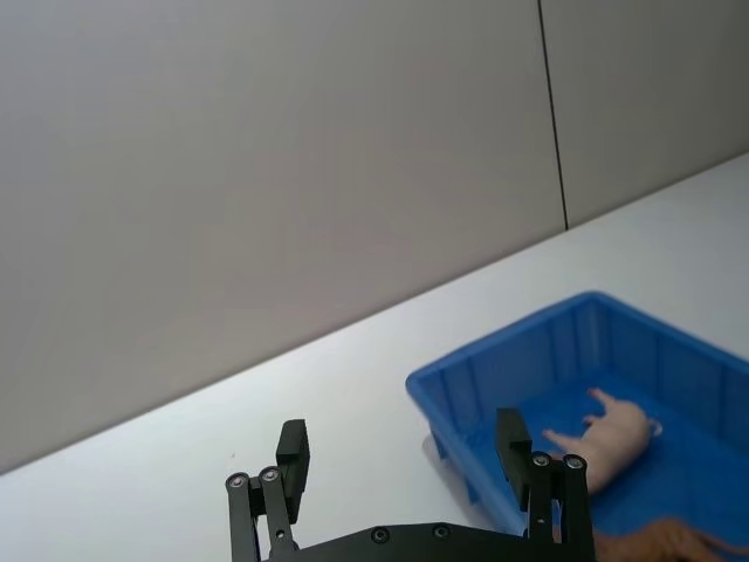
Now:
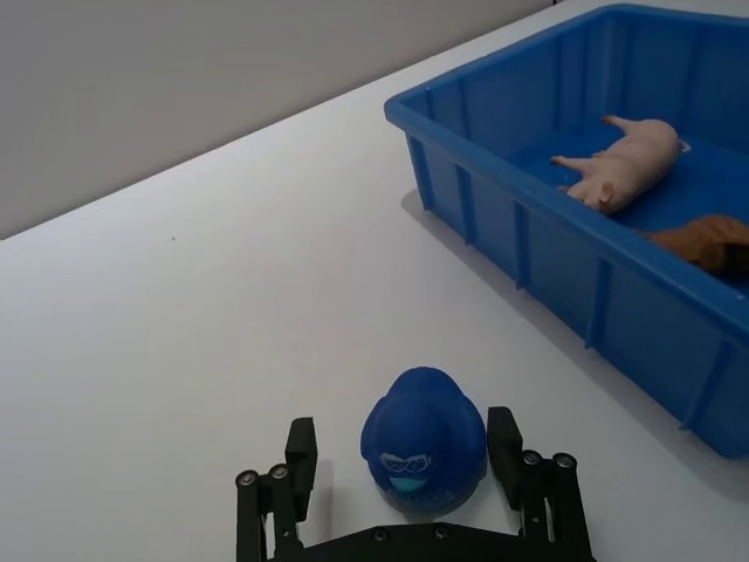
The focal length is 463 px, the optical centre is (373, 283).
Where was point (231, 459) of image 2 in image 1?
out of view
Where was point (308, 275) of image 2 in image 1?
[339, 515]
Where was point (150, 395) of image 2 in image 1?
out of view
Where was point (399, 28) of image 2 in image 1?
[435, 259]
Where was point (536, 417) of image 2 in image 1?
out of view
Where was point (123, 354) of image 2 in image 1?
out of view
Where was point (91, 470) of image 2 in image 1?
out of view
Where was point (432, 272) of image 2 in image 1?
hidden
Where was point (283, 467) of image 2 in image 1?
on the gripper
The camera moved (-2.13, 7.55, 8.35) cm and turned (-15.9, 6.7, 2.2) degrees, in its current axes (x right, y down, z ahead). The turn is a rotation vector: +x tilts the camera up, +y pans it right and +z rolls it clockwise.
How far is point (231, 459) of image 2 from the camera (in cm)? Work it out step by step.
Match in image 1: out of view, so can't triangulate
Depth: about 19.5 cm
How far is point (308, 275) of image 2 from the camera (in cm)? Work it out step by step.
Match in image 1: (339, 515)
Lens distortion: small
With the camera's turn undone = (339, 515) rotated by (15.9, -6.7, -2.2) degrees = (295, 375)
Parallax in y = 375 - 275 = 100 px
Pixels from centre = 375 - 283 = 92 px
Depth = (focal length * move down - pixels from centre * move ahead) / parallax = (463 * 7.55 - 92 * 8.35) / 100 = (3495.65 - 768.2) / 100 = 2727.45 / 100 = 27.3 cm
